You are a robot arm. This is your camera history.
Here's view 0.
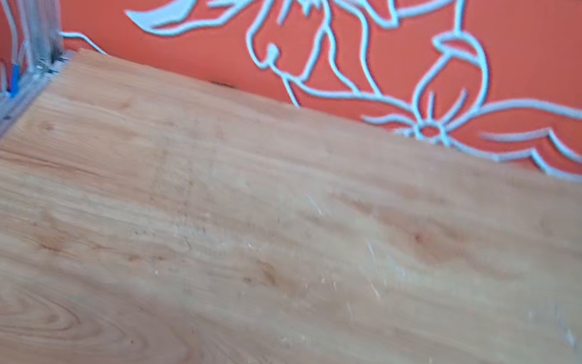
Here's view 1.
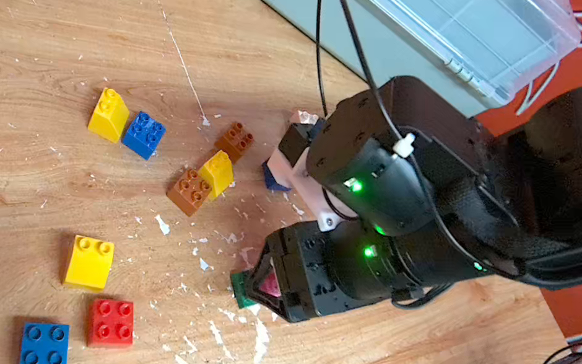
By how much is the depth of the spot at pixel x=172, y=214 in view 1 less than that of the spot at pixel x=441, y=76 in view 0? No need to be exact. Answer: 5 inches
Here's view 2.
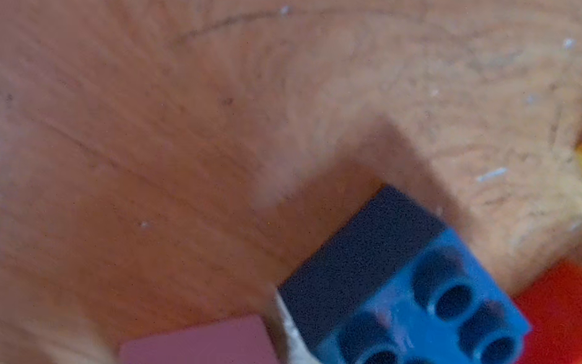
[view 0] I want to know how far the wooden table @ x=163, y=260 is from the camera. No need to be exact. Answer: ~13 inches
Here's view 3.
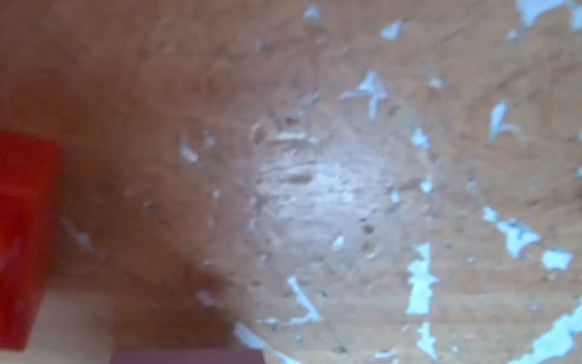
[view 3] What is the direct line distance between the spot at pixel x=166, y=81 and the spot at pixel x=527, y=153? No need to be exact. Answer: ~3 inches
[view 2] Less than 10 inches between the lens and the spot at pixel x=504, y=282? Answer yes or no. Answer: yes
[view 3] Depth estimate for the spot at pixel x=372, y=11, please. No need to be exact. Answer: ~3 inches
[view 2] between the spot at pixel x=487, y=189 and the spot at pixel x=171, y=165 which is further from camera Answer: the spot at pixel x=487, y=189
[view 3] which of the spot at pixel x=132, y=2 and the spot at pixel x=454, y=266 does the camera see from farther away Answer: the spot at pixel x=454, y=266
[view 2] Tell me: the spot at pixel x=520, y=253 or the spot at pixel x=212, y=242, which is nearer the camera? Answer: the spot at pixel x=212, y=242
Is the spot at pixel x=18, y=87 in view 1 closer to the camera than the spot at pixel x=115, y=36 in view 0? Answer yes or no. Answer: yes
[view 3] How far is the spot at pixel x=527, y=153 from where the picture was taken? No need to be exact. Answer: ~4 inches
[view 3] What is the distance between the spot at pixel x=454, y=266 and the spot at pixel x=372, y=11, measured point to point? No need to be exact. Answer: ~2 inches
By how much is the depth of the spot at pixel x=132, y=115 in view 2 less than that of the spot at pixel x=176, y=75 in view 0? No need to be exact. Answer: 18 inches
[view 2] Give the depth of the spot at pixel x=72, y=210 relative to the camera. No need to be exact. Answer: ~3 inches
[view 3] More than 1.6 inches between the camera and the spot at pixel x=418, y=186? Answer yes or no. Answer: yes
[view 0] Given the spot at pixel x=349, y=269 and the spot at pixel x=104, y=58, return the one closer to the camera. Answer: the spot at pixel x=349, y=269
